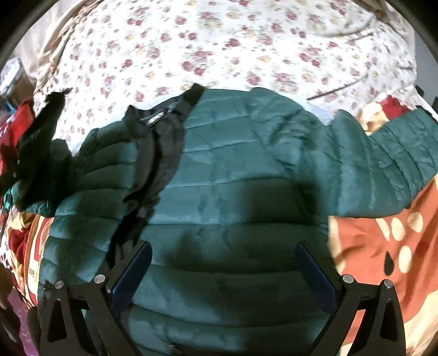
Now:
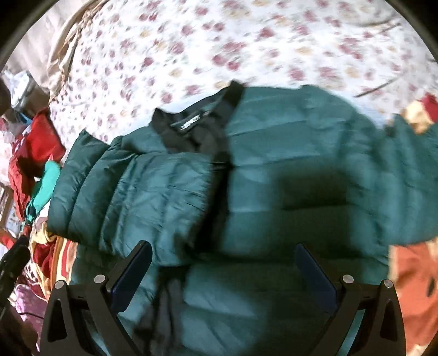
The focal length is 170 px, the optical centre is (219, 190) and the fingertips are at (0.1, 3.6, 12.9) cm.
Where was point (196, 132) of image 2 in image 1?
[159, 126]
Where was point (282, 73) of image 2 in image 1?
[241, 78]
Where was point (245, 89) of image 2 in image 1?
[204, 91]
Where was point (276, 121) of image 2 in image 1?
[225, 117]
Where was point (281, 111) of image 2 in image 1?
[231, 108]
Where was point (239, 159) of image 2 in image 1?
[191, 146]
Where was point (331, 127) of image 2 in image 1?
[270, 119]
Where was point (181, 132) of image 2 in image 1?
[147, 126]
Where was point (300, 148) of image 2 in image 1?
[241, 136]
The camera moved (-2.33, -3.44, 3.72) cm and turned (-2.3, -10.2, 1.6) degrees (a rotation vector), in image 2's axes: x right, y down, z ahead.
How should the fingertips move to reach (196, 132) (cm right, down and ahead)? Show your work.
In image 1: (159, 126)
Lens distortion: too large to triangulate
Depth ≈ 22.7 cm
Right of the camera ≈ -3.2 cm
Down from the camera ≈ -8.1 cm
Offset = (right, down, depth) − fingertips = (-3.2, -8.1, 22.7) − (0.1, 3.6, 12.9) = (-3.3, -11.7, 9.8) cm
Between the fingers? no
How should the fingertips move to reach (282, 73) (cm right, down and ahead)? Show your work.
In image 1: (241, 78)
Lens distortion: too large to triangulate
Depth ≈ 21.8 cm
Right of the camera ≈ 10.4 cm
Down from the camera ≈ -19.4 cm
Offset = (right, down, depth) − fingertips = (10.4, -19.4, 21.8) − (0.1, 3.6, 12.9) = (10.3, -23.0, 8.9) cm
Between the fingers? no
